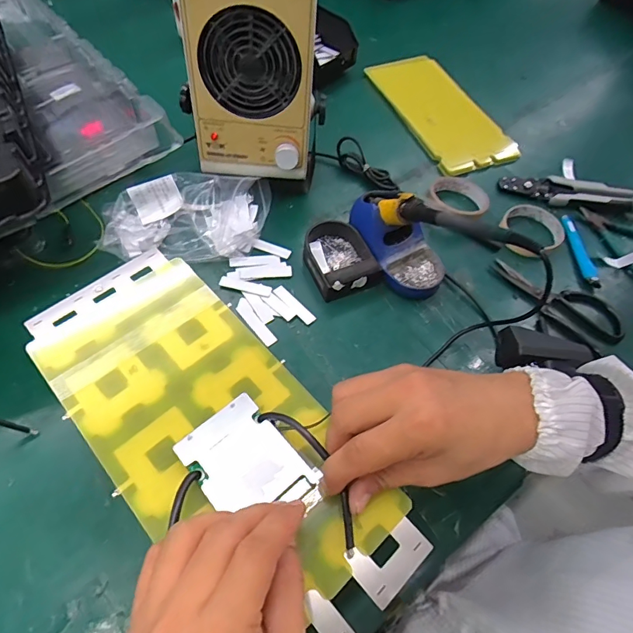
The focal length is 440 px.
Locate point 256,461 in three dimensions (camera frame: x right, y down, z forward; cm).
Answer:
(-4.0, 9.6, 29.0)

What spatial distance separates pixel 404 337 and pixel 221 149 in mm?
325

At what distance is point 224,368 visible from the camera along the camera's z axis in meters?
0.34

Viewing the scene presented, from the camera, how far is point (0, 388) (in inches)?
18.27

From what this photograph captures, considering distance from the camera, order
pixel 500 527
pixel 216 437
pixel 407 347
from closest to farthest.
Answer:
pixel 216 437 < pixel 407 347 < pixel 500 527

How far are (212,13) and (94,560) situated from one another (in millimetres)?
534

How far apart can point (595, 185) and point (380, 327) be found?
408 mm

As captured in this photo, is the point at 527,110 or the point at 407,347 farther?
the point at 527,110

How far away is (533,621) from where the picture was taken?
298 mm

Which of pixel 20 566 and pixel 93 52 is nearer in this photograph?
pixel 20 566

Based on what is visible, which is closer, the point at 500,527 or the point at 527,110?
the point at 500,527

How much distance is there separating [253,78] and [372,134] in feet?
0.92

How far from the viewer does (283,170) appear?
0.56 meters

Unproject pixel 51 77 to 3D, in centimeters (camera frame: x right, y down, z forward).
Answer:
(-34.1, -30.8, 56.3)

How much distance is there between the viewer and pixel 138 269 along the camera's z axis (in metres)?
0.38

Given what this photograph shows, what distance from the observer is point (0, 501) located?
1.338 ft

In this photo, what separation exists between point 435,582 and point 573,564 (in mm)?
223

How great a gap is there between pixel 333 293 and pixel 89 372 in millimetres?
285

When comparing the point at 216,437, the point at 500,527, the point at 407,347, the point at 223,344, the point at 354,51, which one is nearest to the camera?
the point at 216,437

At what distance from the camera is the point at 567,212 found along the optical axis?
62.9 centimetres

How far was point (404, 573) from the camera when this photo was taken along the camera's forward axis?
272 mm

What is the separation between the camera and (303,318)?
1.706ft

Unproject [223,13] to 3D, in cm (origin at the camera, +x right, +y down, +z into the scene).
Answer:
(-9.5, -31.0, 44.7)
